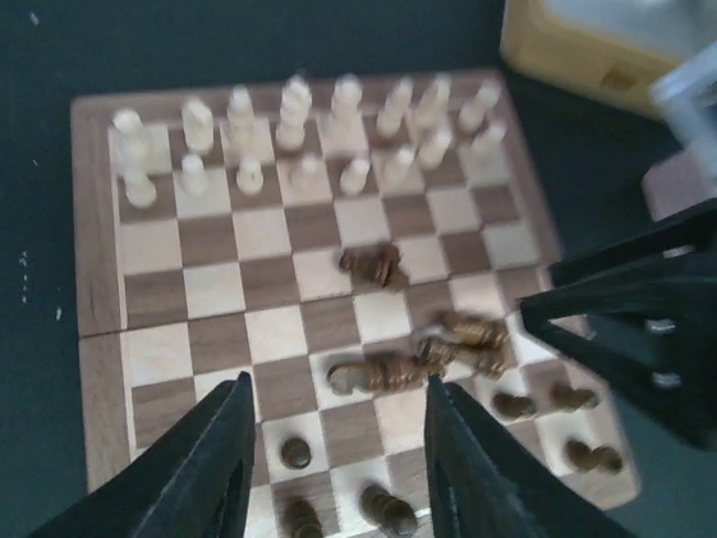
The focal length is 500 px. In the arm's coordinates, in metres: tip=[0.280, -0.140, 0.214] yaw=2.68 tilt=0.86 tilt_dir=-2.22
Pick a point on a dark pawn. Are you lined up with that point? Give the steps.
Dark pawn: pixel (391, 513)
Where the gripper would land if lowered straight down: (272, 428)
Offset right in the image: about 0.050 m
Offset up in the image: about -0.035 m
Image right, in the arm's axes = (cos(yaw), sin(yaw)) = (cos(2.68), sin(2.68)) = (-0.895, 0.445)
Image up, in the arm's axes = (-sin(yaw), cos(yaw)) = (-0.445, -0.895)
Move = offset right * image right + offset up * image up = 0.050 * (-0.895, 0.445) + (-0.035) * (-0.445, -0.895) = (-0.029, 0.054) m
Target = tip + move = (0.280, -0.140) + (-0.029, 0.054) = (0.251, -0.086) m
Length of the move = sqrt((-0.029)^2 + 0.054^2) = 0.061 m
Lined up (within 0.02 m)? 0.061 >= 0.02, so no
